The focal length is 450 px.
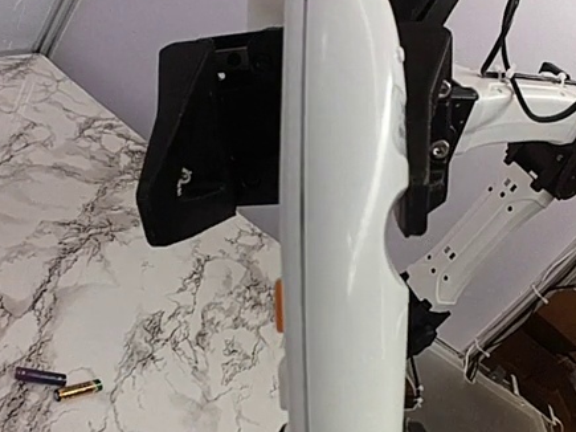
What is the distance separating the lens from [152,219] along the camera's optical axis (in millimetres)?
104

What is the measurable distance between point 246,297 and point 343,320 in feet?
1.690

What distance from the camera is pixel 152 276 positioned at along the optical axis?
0.497m

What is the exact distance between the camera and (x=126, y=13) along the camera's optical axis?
0.716 m

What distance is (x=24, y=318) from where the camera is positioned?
1.130ft

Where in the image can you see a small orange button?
(277, 304)

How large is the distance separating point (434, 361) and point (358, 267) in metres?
0.743

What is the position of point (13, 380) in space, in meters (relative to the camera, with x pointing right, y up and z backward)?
(-0.220, -0.128, -0.295)

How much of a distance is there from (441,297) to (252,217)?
0.362 m

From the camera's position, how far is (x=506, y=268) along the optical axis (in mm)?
719

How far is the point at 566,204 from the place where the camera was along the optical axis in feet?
2.161

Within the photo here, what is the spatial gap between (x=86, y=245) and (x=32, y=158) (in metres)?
0.151

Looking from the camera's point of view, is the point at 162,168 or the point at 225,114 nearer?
the point at 162,168

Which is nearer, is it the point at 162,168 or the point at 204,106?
the point at 162,168

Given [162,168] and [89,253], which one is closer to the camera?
[162,168]

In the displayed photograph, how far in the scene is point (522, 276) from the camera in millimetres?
717

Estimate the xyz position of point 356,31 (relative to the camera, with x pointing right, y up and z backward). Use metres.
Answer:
(0.011, 0.031, -0.070)

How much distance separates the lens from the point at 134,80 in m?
0.753
